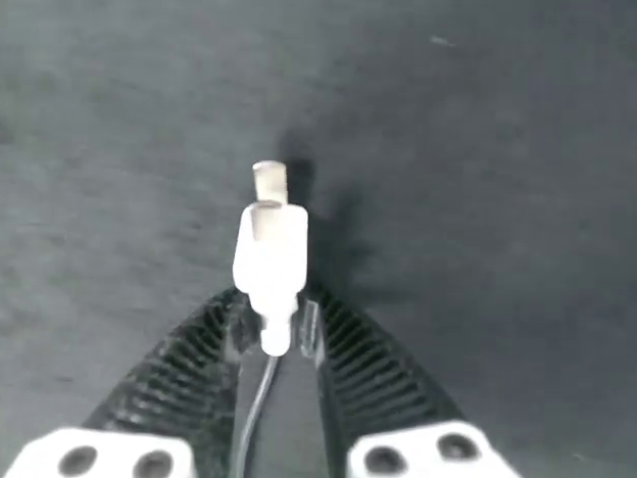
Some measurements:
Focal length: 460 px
> From where this photo was taken, how far away is point (41,390)? Tell me briefly.
0.167 metres or so.
> Which is closest to the camera between point (232,354) and point (199,446)? Tell me briefly.
Point (199,446) sits closer.
> In the actual world, point (41,390) is how far from point (345,396)? Tell me briefly.
Somewhere around 0.131 metres.
> What's the distance from my viewpoint to point (423,403)? Tell me briefly.
Approximately 0.090 metres.
> I want to know how far point (463,469) is from the camera. Tell me briefly.
Approximately 0.074 metres.
> In this picture, how far from the camera is point (345,396)? Tell me briefly.
The camera is 0.092 metres from point (345,396).
